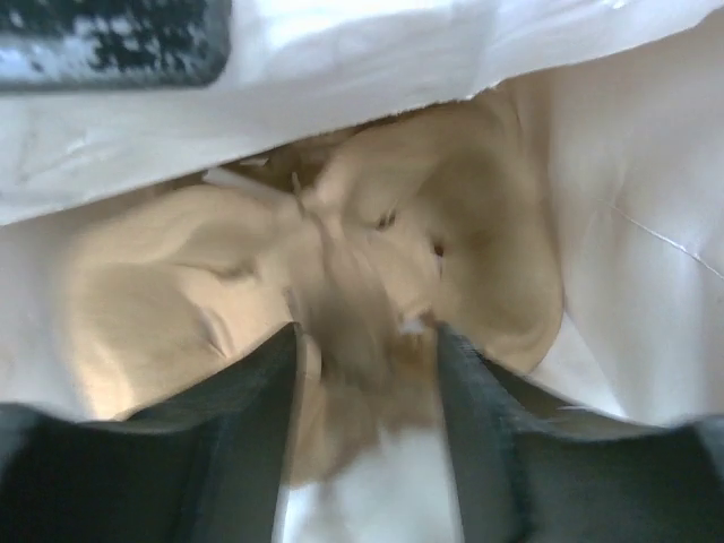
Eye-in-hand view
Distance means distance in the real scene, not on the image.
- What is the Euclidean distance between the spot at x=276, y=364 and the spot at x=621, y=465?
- approximately 3.2 inches
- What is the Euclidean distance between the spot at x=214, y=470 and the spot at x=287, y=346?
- approximately 2.3 inches
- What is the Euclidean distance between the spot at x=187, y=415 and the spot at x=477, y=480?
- approximately 2.3 inches
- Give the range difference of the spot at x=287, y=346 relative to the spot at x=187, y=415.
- approximately 2.1 inches
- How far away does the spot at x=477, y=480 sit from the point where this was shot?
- approximately 3.6 inches
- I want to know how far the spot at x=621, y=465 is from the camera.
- approximately 1.8 inches
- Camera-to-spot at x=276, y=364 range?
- approximately 4.3 inches
